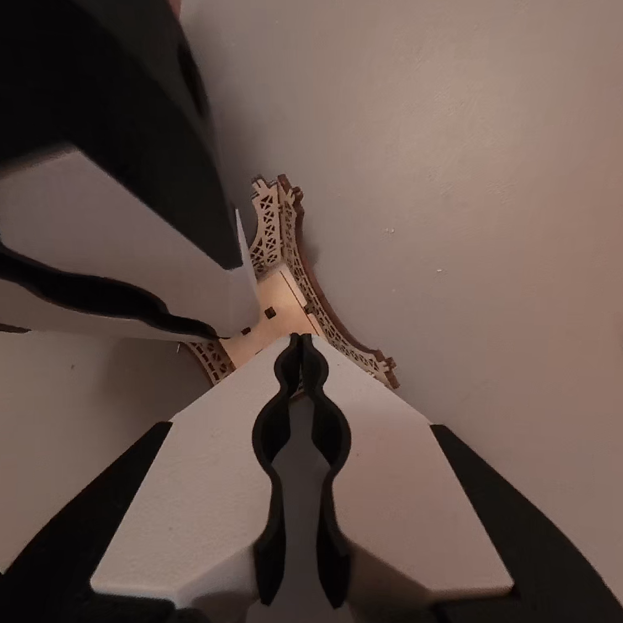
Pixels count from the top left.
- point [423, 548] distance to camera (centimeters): 6.5
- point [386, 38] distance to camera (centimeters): 15.8
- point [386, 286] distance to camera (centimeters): 15.8
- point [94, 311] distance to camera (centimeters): 10.3
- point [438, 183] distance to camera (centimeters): 15.5
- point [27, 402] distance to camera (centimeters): 19.3
